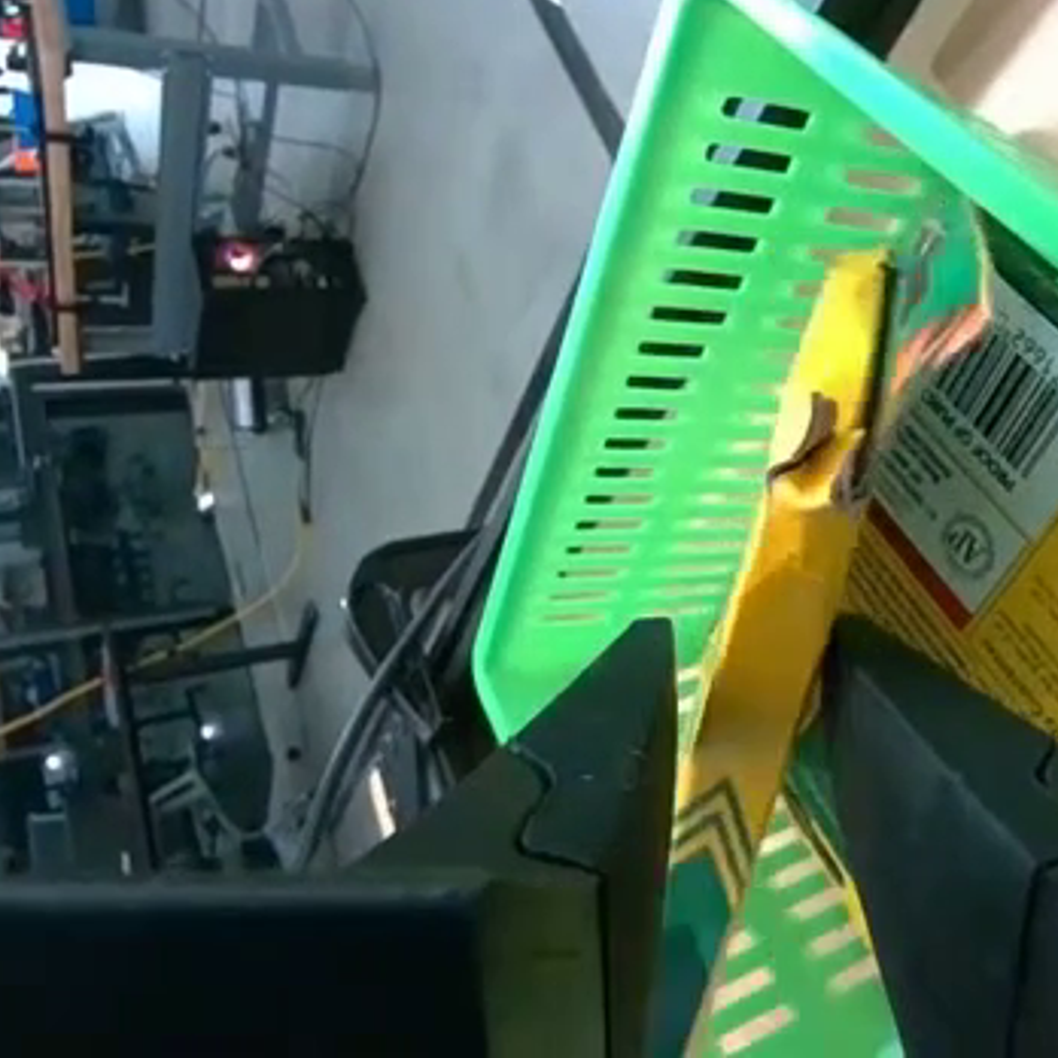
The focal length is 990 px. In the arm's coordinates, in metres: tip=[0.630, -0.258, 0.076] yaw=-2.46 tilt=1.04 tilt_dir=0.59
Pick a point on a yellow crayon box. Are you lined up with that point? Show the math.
Yellow crayon box: at (776, 621)
Spot straight below the gripper: (769, 671)
Offset right in the image: about 0.001 m
Offset up in the image: about 0.007 m
Image right, in the arm's axes = (cos(yaw), sin(yaw)) = (cos(-2.46), sin(-2.46)) = (-0.777, -0.630)
Image up, in the arm's axes = (-sin(yaw), cos(yaw)) = (0.630, -0.777)
Move = offset right * image right + offset up * image up = 0.001 * (-0.777, -0.630) + 0.007 * (0.630, -0.777) = (0.004, -0.006) m
Goal = tip + move = (0.630, -0.258) + (0.004, -0.006) = (0.634, -0.264) m
Length of the move = sqrt(0.004^2 + (-0.006)^2) = 0.007 m
Lined up (within 0.02 m)? 0.007 < 0.02, so yes
